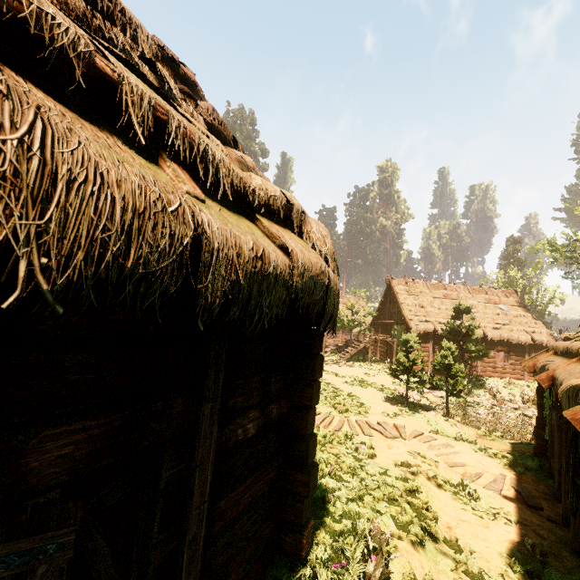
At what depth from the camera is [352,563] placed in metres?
3.89

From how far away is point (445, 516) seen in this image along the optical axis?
21.2ft

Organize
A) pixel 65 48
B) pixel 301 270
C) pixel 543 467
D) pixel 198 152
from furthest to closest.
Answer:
1. pixel 543 467
2. pixel 301 270
3. pixel 198 152
4. pixel 65 48

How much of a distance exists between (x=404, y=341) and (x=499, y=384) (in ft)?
42.6

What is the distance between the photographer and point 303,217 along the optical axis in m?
3.37

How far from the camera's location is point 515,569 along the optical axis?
5.15m

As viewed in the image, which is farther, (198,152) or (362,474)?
(362,474)

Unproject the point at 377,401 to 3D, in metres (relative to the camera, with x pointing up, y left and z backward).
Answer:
(-5.71, -4.46, -14.80)

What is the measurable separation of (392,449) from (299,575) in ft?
21.0

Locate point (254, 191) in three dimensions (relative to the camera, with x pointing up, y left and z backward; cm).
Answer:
(85, 31, -250)

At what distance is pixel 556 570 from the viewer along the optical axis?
209 inches

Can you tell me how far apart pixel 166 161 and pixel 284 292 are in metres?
1.19

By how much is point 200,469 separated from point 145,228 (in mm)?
2105

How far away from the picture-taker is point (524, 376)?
23391mm

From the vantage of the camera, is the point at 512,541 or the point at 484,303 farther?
the point at 484,303

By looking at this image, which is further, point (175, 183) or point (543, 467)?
point (543, 467)

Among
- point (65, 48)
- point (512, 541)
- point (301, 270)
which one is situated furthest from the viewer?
point (512, 541)

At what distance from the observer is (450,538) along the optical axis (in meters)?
5.80

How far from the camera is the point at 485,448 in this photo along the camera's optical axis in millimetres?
10273

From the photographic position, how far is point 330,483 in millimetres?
6293

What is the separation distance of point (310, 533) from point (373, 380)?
17065mm

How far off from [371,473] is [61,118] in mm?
8420

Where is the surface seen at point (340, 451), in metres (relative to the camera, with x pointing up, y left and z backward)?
(-4.65, -1.45, -8.34)
